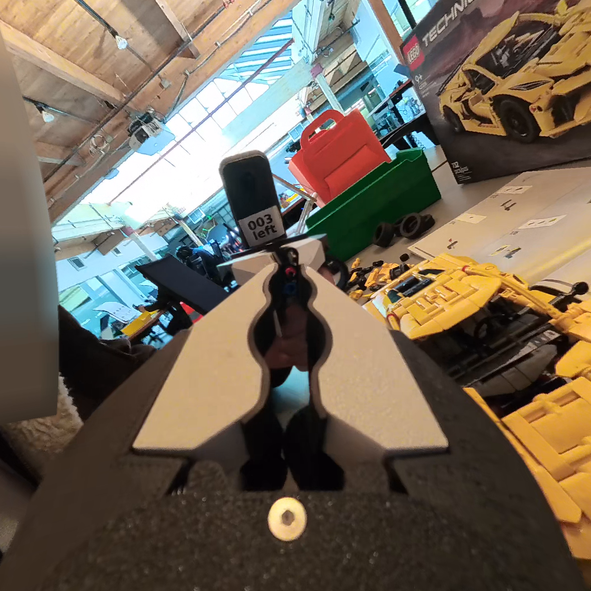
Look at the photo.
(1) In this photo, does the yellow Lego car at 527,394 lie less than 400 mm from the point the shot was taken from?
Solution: Yep
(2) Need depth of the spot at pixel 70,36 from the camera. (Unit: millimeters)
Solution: 3341
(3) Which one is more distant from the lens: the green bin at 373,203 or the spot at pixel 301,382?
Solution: green bin at 373,203
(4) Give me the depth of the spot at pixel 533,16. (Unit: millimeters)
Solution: 350
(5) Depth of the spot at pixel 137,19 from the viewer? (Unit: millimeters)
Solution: 3721
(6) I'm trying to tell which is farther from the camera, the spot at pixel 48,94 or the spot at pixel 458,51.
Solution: spot at pixel 48,94
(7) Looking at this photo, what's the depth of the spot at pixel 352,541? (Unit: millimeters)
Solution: 46
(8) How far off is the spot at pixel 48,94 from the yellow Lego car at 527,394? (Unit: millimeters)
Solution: 5339
